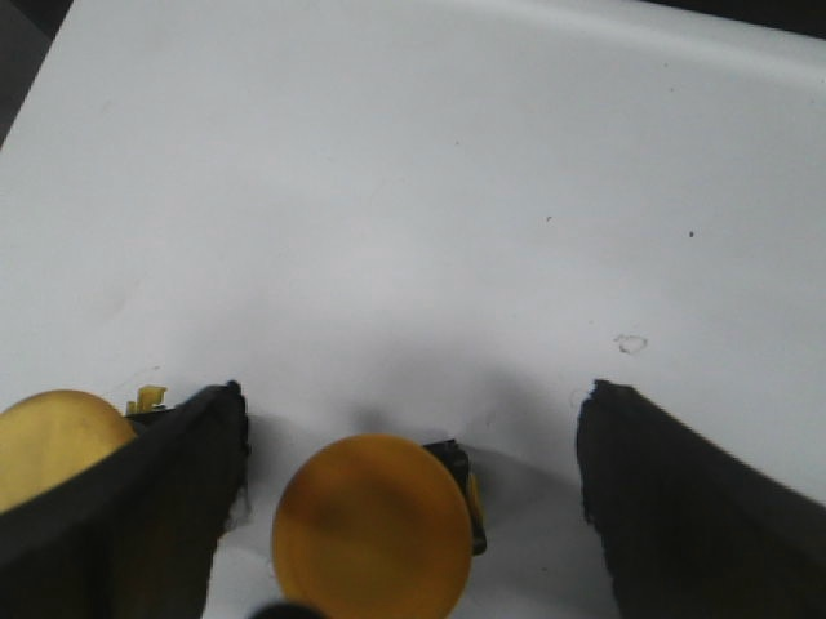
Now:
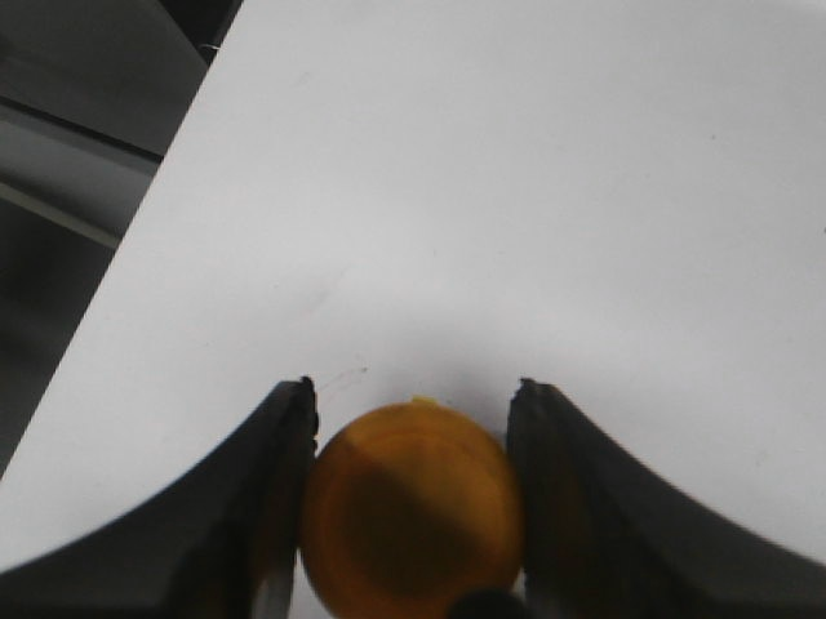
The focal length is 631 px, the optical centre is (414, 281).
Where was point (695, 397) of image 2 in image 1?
[437, 370]
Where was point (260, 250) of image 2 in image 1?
[64, 266]
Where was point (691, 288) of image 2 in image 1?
[436, 275]
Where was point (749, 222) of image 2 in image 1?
[485, 216]
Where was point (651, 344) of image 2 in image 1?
[402, 327]
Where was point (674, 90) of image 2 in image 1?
[426, 104]
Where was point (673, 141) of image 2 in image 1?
[424, 148]
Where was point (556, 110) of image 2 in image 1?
[327, 125]
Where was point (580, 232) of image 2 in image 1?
[345, 233]
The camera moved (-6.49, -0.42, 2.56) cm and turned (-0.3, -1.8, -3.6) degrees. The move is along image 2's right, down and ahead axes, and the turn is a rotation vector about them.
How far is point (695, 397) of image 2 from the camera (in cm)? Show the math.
In image 1: (437, 370)
Lens distortion: small
Without the rotation = (437, 370) rotated by (0.3, 1.8, 3.6) degrees = (451, 369)
Parallax in x = 451 - 695 = -244 px
Pixels from centre = 451 - 414 = 37 px
Depth = (focal length * move right - pixels from centre * move ahead) / parallax = (631 * (-6.49) - 37 * 2.56) / (-244) = (-4095.19 - 94.72) / (-244) = -4189.91 / (-244) = 17.2 cm
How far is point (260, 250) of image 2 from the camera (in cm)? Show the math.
In image 1: (64, 266)
Lens distortion: small
Without the rotation = (64, 266) rotated by (0.3, 1.8, 3.6) degrees = (91, 242)
Parallax in x = 91 - 260 = -169 px
Pixels from centre = 91 - 414 = -323 px
Depth = (focal length * move right - pixels from centre * move ahead) / parallax = (631 * (-6.49) - (-323) * 2.56) / (-169) = (-4095.19 - (-826.88)) / (-169) = -3268.31 / (-169) = 19.3 cm
